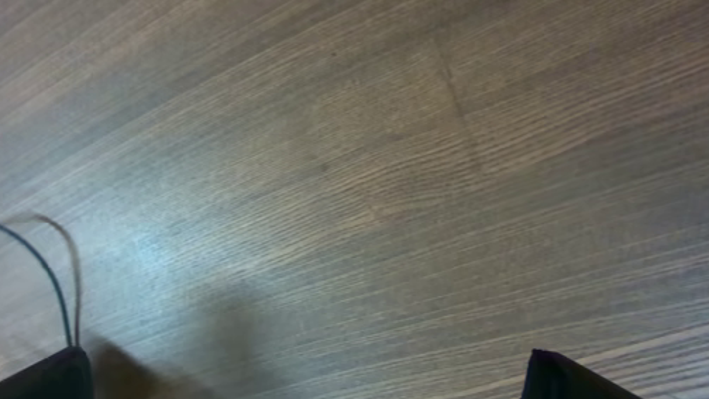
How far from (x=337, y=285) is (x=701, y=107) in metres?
0.240

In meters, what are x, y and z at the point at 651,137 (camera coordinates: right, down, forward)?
(0.172, -0.036, 0.281)

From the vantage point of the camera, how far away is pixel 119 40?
1.177 ft

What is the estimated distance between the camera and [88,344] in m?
0.363

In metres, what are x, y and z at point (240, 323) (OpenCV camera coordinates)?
(-0.086, 0.093, 0.334)

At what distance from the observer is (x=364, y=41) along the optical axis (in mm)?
316

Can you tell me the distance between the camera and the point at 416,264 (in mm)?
308

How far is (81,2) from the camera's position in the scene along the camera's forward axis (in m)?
0.368

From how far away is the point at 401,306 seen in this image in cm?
30.9

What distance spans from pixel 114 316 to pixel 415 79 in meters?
0.299

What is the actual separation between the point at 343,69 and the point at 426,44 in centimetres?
5.8

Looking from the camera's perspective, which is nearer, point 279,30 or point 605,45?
point 605,45

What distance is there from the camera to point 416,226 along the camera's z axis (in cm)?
30.8

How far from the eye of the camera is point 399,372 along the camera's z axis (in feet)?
1.013

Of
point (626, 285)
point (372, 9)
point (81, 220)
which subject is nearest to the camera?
point (626, 285)

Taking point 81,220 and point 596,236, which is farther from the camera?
point 81,220

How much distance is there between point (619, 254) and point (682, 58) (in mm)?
117

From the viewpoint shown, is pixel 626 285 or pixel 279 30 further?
pixel 279 30

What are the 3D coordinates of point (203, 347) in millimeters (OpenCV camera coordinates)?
(-116, 114, 340)

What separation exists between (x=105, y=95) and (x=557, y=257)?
1.178 feet

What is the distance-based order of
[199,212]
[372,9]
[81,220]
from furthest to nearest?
1. [81,220]
2. [199,212]
3. [372,9]

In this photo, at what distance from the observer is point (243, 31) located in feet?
1.101

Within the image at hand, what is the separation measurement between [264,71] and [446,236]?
174 mm
